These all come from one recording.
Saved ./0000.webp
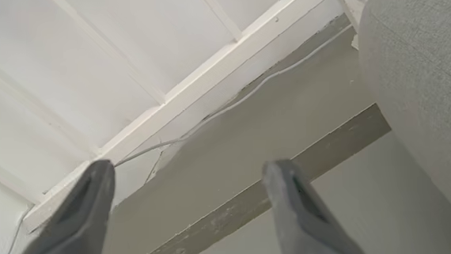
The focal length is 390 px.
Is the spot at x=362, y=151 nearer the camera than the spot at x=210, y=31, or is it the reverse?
The spot at x=362, y=151

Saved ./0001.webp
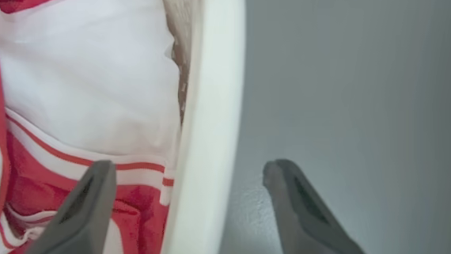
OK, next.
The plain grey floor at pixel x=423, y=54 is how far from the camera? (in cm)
About 24.4 cm

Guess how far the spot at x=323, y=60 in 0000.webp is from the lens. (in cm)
About 85.1 cm

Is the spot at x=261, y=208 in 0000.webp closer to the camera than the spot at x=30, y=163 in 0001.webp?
No

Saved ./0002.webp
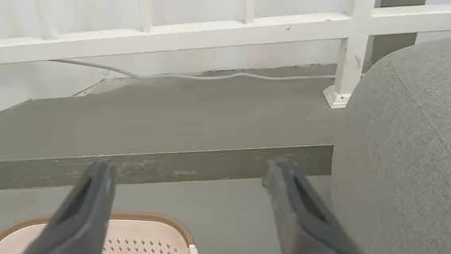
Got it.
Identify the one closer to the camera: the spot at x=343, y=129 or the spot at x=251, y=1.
The spot at x=343, y=129

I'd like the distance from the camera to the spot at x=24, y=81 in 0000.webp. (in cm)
About 91.7 cm

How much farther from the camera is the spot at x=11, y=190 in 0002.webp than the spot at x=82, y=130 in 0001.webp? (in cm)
57.3 cm

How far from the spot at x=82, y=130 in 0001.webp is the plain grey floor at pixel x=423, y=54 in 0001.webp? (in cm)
About 20.0 cm

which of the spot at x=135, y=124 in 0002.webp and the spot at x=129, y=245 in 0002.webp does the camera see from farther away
The spot at x=135, y=124 in 0002.webp

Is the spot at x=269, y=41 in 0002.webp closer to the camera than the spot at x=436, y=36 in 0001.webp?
No

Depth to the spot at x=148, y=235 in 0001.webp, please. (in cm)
About 18.0 cm

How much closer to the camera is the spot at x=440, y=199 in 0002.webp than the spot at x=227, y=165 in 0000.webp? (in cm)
50.6 cm

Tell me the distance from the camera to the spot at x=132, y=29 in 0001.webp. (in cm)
About 18.1 cm

